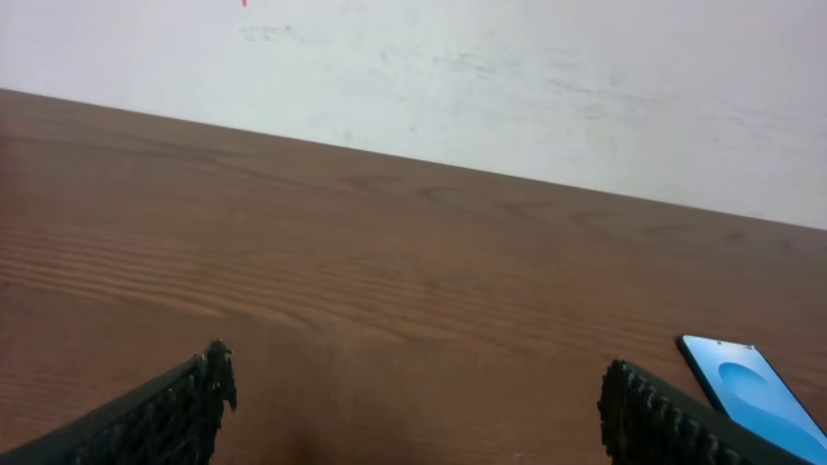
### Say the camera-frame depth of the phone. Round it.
In this image, the depth of the phone is roughly 0.33 m.

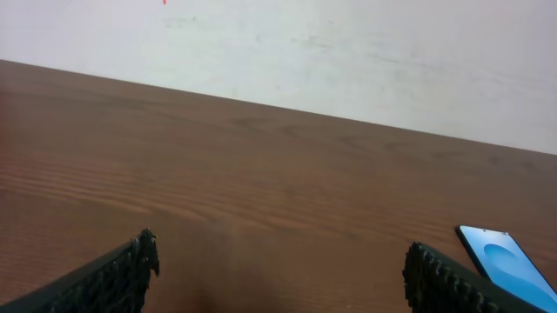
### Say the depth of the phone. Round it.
In this image, the depth of the phone is roughly 0.33 m.

